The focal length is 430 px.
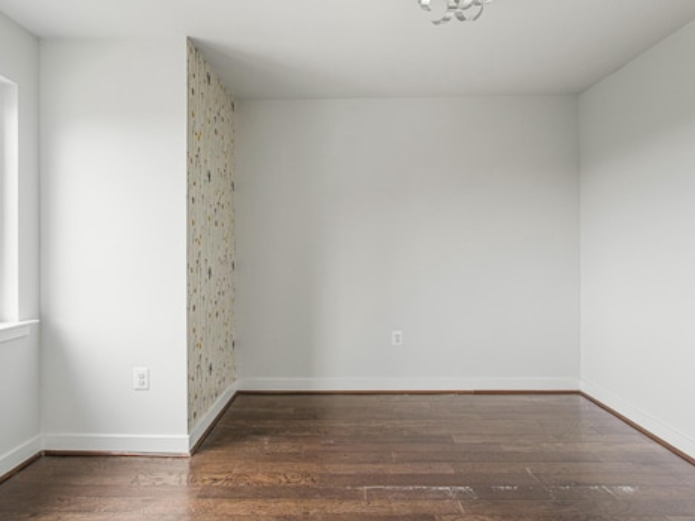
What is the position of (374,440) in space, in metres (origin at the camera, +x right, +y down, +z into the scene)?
(0.16, 1.11, 2.68)

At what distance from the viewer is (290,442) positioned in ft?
8.72

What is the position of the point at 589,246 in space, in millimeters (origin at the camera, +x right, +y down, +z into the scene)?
(1920, -106, 3475)

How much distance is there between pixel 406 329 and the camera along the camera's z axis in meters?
3.60

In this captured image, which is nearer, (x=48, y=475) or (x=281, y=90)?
(x=48, y=475)

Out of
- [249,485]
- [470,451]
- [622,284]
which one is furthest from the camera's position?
[622,284]

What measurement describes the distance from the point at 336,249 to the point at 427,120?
130 centimetres

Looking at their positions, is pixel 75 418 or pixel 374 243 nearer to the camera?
pixel 75 418

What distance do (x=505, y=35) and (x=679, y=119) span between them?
1116mm

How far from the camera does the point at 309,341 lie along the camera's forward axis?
11.8 ft

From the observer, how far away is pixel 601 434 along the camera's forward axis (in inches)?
109

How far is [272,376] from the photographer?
142 inches

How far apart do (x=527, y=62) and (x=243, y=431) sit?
307 centimetres

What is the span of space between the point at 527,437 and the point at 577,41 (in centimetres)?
243

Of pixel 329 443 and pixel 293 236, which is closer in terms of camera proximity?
pixel 329 443

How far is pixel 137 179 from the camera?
2487 millimetres

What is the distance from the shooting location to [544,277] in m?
3.60

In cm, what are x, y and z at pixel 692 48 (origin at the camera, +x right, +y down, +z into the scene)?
(190, -117, 242)

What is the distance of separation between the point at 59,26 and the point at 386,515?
9.86 ft

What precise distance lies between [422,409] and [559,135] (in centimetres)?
246

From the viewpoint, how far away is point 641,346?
2.88 metres

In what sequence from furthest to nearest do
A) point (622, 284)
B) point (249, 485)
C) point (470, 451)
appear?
point (622, 284), point (470, 451), point (249, 485)

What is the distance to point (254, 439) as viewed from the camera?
8.88 feet
